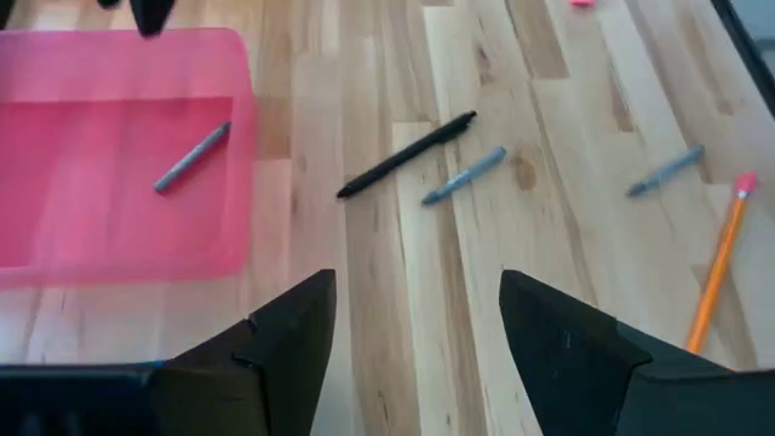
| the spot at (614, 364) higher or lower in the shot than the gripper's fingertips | lower |
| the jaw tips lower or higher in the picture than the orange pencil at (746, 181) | lower |
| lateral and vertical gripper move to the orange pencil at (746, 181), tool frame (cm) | 30.0 to the right, 2.7 down |
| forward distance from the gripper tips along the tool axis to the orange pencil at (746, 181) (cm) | 23.4 |
